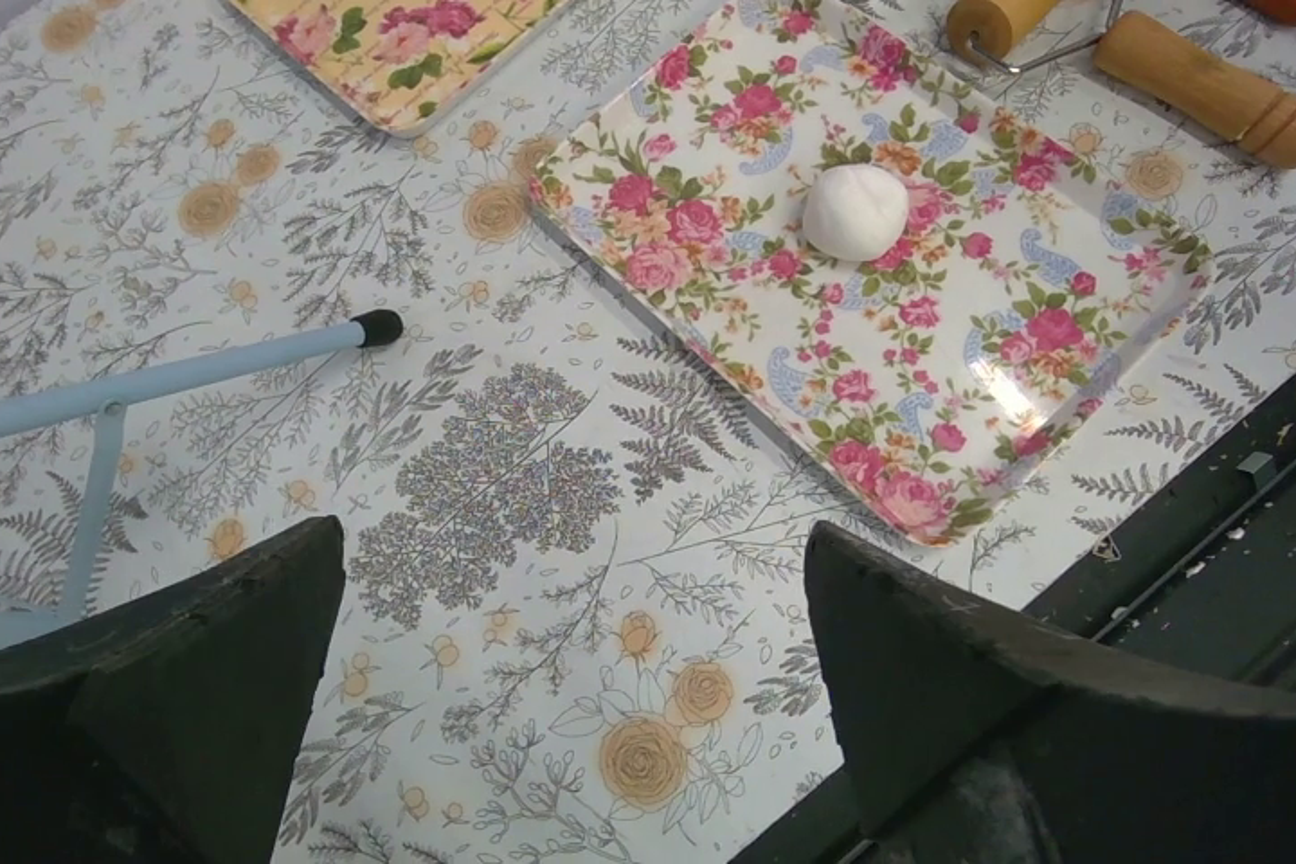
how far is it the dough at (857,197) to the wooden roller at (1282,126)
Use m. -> 0.213 meters.
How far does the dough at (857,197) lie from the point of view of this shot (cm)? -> 37.6 centimeters.
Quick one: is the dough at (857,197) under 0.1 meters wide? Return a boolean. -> True
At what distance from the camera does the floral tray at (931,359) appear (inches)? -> 15.2 inches.
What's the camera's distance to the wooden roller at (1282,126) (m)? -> 0.377 meters.
